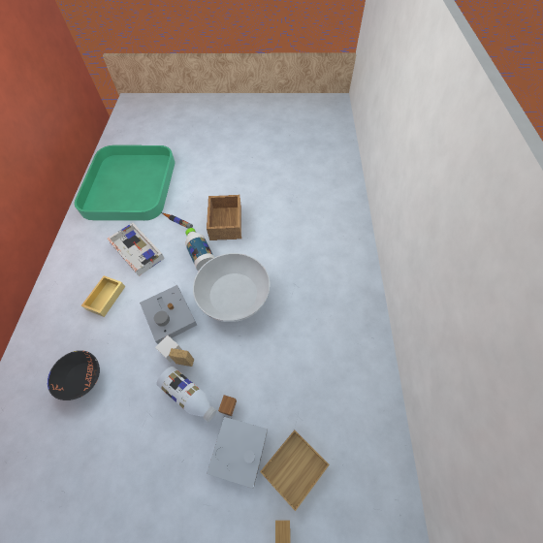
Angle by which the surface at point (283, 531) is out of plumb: 90 degrees
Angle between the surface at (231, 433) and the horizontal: 0 degrees
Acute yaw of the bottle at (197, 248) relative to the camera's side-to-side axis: 63 degrees
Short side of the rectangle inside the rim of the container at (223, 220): 0.08 metres
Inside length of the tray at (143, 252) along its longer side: 0.15 metres
